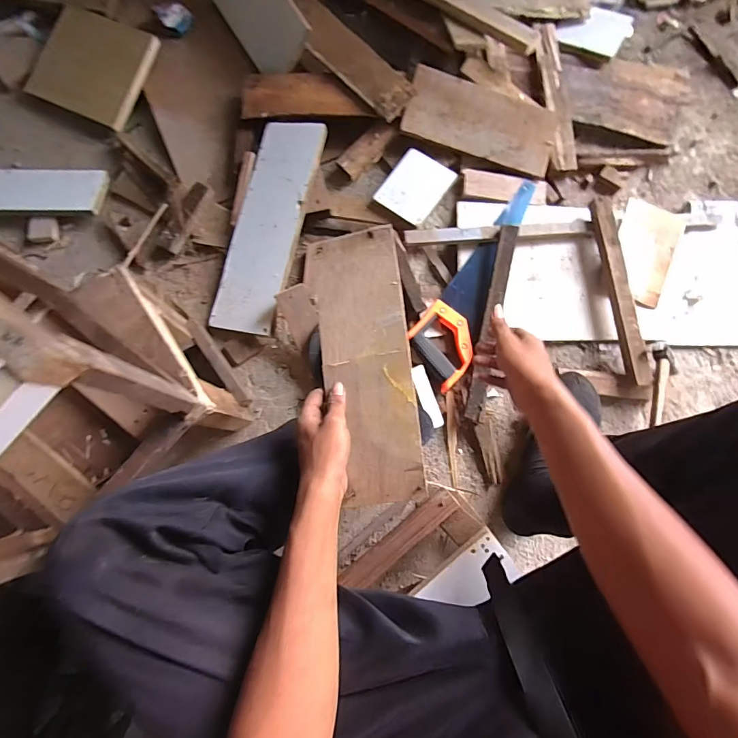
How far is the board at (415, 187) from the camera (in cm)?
78.1
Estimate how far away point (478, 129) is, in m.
0.786
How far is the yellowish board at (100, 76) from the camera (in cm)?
83.9
